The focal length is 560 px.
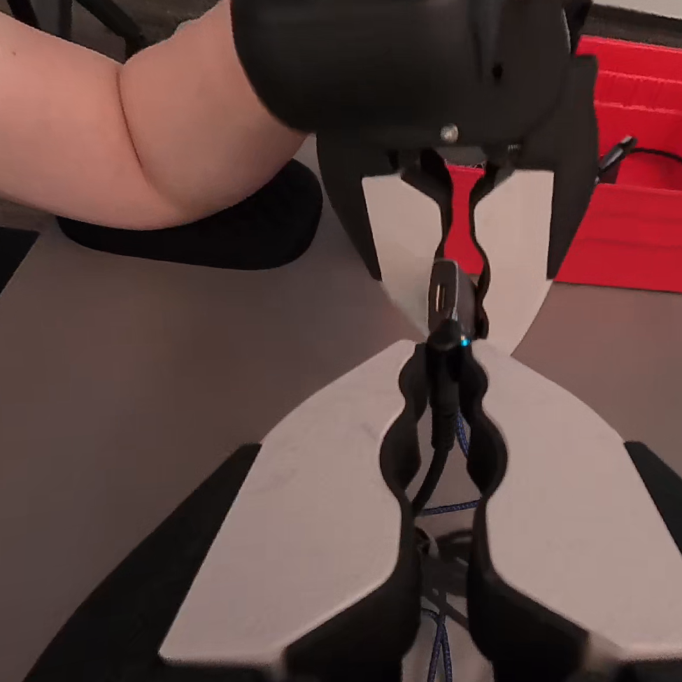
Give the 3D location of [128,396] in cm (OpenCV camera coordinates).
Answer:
(-12.3, 3.7, 37.6)

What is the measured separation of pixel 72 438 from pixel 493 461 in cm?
32.1

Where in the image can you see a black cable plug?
(441, 400)

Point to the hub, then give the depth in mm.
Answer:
[443, 291], 170 mm

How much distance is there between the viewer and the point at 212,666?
0.06 meters

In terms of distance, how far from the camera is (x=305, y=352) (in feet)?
1.30

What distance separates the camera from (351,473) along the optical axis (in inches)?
3.53

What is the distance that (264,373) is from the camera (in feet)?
1.26

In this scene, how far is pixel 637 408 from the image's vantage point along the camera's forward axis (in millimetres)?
356

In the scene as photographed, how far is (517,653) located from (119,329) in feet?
1.25

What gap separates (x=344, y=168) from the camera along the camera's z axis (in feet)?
0.66

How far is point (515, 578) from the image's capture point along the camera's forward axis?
6.7 centimetres

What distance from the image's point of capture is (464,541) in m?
0.30

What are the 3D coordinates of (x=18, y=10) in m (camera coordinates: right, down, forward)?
(-0.393, -0.415, 0.855)
